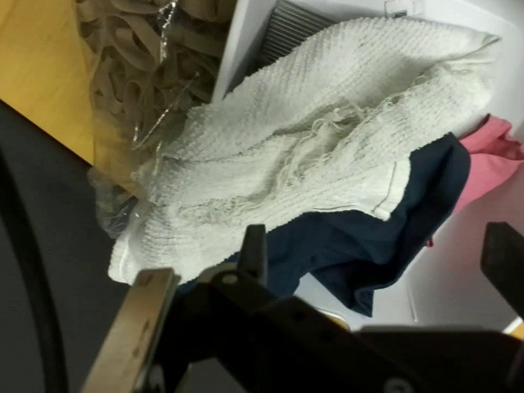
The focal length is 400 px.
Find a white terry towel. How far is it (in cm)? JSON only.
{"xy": [294, 149], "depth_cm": 29.3}
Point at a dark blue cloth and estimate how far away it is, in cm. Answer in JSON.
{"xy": [345, 246], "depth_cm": 40.2}
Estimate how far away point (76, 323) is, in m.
0.497
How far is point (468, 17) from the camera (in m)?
0.336
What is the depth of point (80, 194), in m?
0.476
